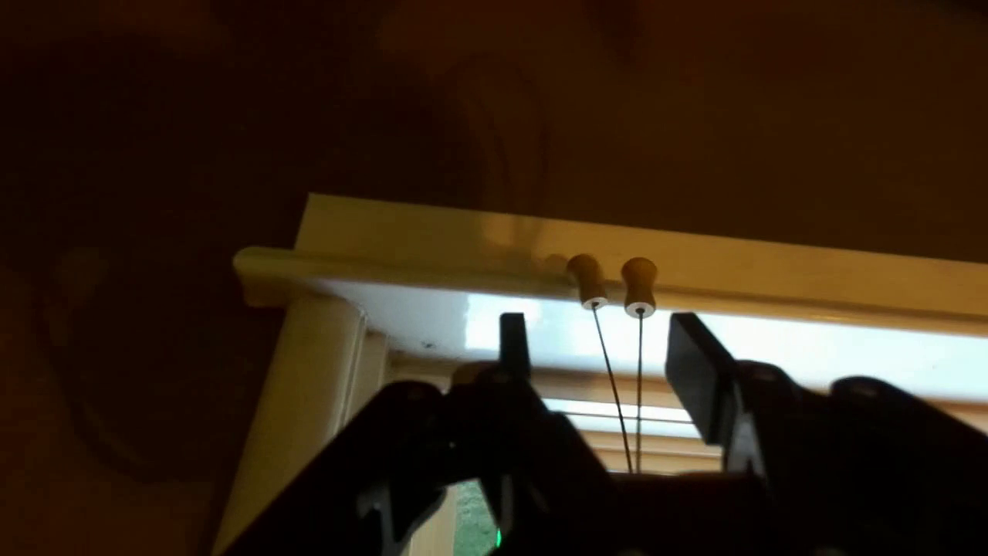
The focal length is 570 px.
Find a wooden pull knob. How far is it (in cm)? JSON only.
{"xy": [639, 271], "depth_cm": 31.8}
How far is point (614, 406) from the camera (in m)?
0.39
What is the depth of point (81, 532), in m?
0.28
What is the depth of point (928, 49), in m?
0.57
